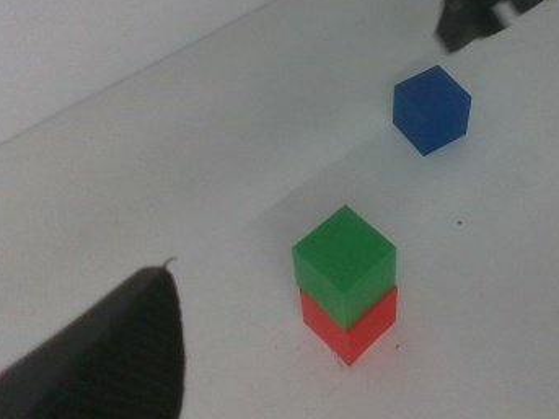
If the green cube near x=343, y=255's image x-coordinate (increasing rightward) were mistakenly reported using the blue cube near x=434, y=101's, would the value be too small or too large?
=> too large
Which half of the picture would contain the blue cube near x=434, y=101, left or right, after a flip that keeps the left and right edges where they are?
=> right
